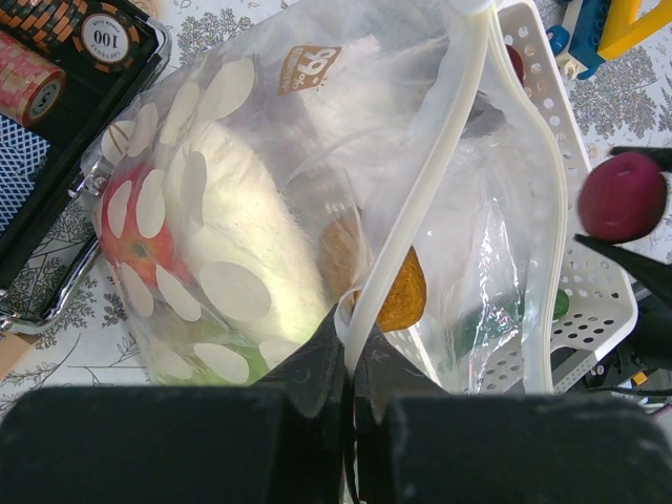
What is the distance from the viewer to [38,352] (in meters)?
0.291

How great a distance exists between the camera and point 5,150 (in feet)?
0.858

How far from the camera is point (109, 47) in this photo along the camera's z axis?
288 millimetres

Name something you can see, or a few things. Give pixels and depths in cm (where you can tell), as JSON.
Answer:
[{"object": "white radish", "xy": [267, 226]}, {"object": "tomato", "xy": [125, 236], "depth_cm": 20.3}]

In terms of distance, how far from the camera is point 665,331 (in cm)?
44.4

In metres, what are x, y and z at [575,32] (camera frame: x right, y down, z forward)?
(0.233, -0.213, 0.425)

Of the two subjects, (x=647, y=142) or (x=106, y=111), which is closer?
(x=106, y=111)

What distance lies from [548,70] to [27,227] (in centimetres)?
37.3

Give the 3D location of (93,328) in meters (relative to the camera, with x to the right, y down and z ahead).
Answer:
(-0.159, 0.050, 0.302)

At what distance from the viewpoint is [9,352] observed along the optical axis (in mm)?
267

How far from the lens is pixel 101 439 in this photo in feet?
0.105

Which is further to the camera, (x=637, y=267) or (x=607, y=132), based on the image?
(x=607, y=132)

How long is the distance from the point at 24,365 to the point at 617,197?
359mm

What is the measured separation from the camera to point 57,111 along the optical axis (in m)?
0.280

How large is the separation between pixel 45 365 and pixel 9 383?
21 mm

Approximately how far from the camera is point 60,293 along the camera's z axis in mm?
286

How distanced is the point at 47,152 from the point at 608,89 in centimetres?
53.2

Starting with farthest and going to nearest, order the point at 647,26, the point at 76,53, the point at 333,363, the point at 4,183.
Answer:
the point at 647,26 → the point at 76,53 → the point at 4,183 → the point at 333,363
